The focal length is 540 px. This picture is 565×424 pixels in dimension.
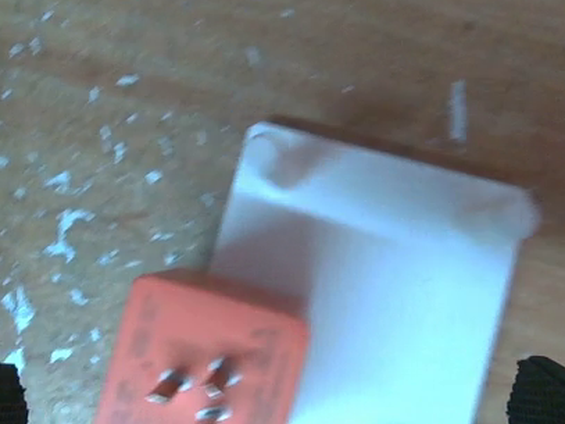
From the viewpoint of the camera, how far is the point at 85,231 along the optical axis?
0.838ft

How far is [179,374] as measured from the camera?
17.0 cm

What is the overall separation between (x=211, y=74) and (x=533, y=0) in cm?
14.9

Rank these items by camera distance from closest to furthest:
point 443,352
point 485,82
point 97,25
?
point 443,352
point 485,82
point 97,25

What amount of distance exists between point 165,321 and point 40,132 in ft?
0.467

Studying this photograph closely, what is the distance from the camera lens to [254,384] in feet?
0.554

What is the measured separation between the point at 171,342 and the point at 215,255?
2.61 inches

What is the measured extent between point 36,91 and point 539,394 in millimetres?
256

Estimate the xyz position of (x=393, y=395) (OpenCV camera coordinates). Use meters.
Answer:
(0.045, 0.074, 0.222)

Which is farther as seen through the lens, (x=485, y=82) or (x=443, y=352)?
(x=485, y=82)

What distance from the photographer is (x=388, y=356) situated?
22.3 cm

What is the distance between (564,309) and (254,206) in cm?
13.8

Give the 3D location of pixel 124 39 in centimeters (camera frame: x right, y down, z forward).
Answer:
(-7.8, -8.5, 26.0)

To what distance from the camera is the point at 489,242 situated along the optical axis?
0.221m

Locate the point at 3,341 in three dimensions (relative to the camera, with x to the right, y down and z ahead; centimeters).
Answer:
(-13.5, 6.3, 25.6)

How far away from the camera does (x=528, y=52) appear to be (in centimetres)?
24.0

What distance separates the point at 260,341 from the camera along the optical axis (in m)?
0.170

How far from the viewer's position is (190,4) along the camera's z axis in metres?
0.257

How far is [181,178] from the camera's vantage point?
0.828ft

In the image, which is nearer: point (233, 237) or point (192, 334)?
point (192, 334)

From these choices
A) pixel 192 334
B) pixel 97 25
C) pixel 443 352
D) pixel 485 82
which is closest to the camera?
pixel 192 334

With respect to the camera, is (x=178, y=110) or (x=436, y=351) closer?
(x=436, y=351)

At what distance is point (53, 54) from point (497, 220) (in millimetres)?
220
